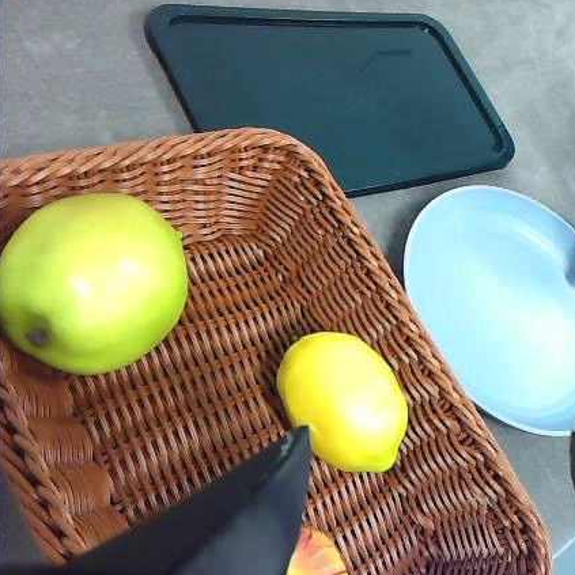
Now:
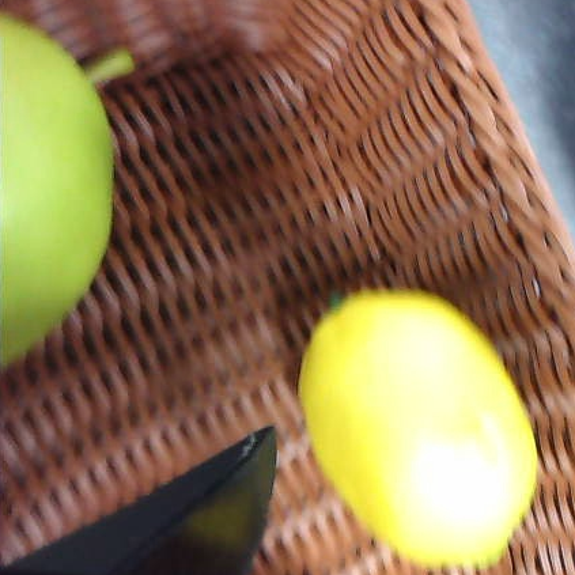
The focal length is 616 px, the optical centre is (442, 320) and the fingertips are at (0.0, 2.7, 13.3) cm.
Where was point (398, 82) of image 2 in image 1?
[320, 243]
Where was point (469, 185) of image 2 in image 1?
[360, 285]
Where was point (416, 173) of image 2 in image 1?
[331, 285]
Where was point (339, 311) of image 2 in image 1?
[299, 341]
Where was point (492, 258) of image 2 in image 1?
[375, 320]
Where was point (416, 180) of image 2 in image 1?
[331, 288]
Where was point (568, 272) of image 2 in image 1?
[414, 319]
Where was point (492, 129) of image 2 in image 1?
[370, 257]
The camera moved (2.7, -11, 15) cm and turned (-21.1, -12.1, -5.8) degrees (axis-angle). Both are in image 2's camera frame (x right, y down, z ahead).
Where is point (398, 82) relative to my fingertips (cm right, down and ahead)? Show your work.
In image 1: (320, 243)
Lens distortion: small
With the camera's turn undone = (320, 243) rotated by (21.1, 12.1, 5.8) degrees = (468, -14)
Parallax in y = -14 - 82 = -96 px
Pixels from centre = -14 - 320 = -334 px
Depth = (focal length * move down - pixels from centre * move ahead) / parallax = (616 * (-11) - (-334) * 15) / (-96) = (-6776 - (-5010)) / (-96) = -1766 / (-96) = 18.4 cm
Right of the camera = (x - centre x) * depth / focal length = (398 - 442) * 18.4 / 616 = -1.3 cm
Down from the camera = (y - centre y) * depth / focal length = (82 - 320) * 18.4 / 616 = -7.1 cm
Offset = (right, down, depth) - fingertips = (-1.3, -7.1, 18.4) - (0.0, 2.7, 13.3) = (-1.3, -9.8, 5.1) cm
Would closing now pinch that exact spot? no
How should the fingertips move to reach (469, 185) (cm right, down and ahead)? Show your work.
In image 1: (360, 285)
Lens distortion: small
With the camera's turn undone = (360, 285) rotated by (21.1, 12.1, 5.8) degrees = (507, 39)
Parallax in y = 39 - 185 = -146 px
Pixels from centre = 39 - 320 = -281 px
Depth = (focal length * move down - pixels from centre * move ahead) / parallax = (616 * (-11) - (-281) * 15) / (-146) = (-6776 - (-4215)) / (-146) = -2561 / (-146) = 17.5 cm
Right of the camera = (x - centre x) * depth / focal length = (469 - 442) * 17.5 / 616 = 0.8 cm
Down from the camera = (y - centre y) * depth / focal length = (185 - 320) * 17.5 / 616 = -3.8 cm
Offset = (right, down, depth) - fingertips = (0.8, -3.8, 17.5) - (0.0, 2.7, 13.3) = (0.8, -6.5, 4.2) cm
Would closing now pinch that exact spot? no
